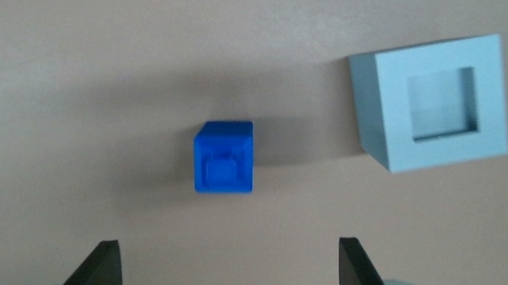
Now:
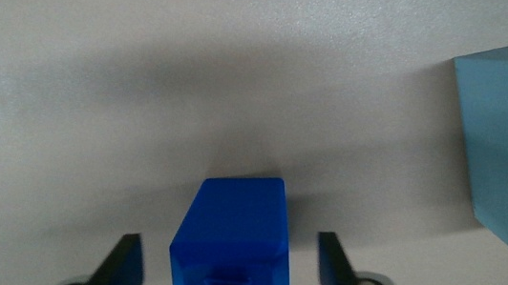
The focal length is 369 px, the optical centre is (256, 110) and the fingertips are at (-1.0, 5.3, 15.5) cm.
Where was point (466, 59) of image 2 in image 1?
[355, 56]
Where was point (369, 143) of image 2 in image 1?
[302, 102]
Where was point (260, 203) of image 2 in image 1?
[239, 127]
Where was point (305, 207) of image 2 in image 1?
[264, 137]
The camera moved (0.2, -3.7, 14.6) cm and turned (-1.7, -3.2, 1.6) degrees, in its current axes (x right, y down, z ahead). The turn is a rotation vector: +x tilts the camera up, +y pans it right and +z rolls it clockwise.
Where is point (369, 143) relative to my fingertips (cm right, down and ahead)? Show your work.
Match in image 1: (302, 102)
Lens distortion: small
Without the rotation = (302, 102) rotated by (1.7, 3.2, -1.6) degrees = (323, 89)
Disparity in y = 89 - 143 = -54 px
Pixels from centre = 89 - 110 = -21 px
Depth = (focal length * move down - pixels from centre * move ahead) / disparity = (369 * (-3.7) - (-21) * 14.6) / (-54) = (-1365.3 - (-306.6)) / (-54) = -1058.7 / (-54) = 19.6 cm
Right of the camera = (x - centre x) * depth / focal length = (369 - 256) * 19.6 / 369 = 6.0 cm
Down from the camera = (y - centre y) * depth / focal length = (143 - 110) * 19.6 / 369 = 1.8 cm
From the fingertips = (right, down, depth) - fingertips = (6.0, 1.8, 19.6) - (-1.0, 5.3, 15.5) = (7.0, -3.5, 4.1) cm
Between the fingers? no
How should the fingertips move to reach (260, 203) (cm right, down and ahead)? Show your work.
Match in image 1: (239, 127)
Lens distortion: small
Without the rotation = (239, 127) rotated by (1.7, 3.2, -1.6) degrees = (260, 116)
Disparity in y = 116 - 203 = -87 px
Pixels from centre = 116 - 110 = 6 px
Depth = (focal length * move down - pixels from centre * move ahead) / disparity = (369 * (-3.7) - 6 * 14.6) / (-87) = (-1365.3 - 87.6) / (-87) = -1452.9 / (-87) = 16.7 cm
Right of the camera = (x - centre x) * depth / focal length = (260 - 256) * 16.7 / 369 = 0.2 cm
Down from the camera = (y - centre y) * depth / focal length = (203 - 110) * 16.7 / 369 = 4.2 cm
From the fingertips = (right, down, depth) - fingertips = (0.2, 4.2, 16.7) - (-1.0, 5.3, 15.5) = (1.2, -1.1, 1.2) cm
Between the fingers? maybe
